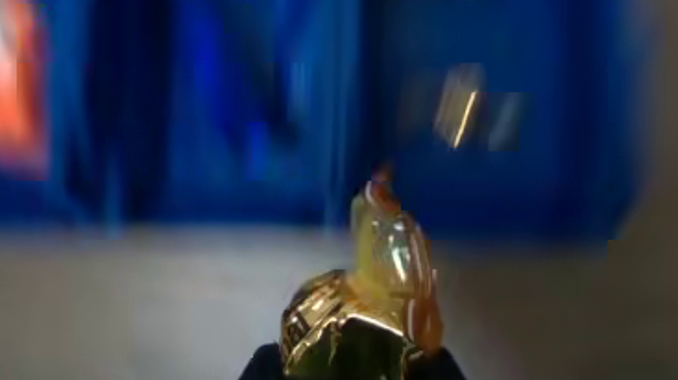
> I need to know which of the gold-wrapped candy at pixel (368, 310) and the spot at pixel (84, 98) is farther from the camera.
the spot at pixel (84, 98)
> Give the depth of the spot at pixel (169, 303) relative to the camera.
10.8 in
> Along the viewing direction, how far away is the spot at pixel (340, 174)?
8.8 in
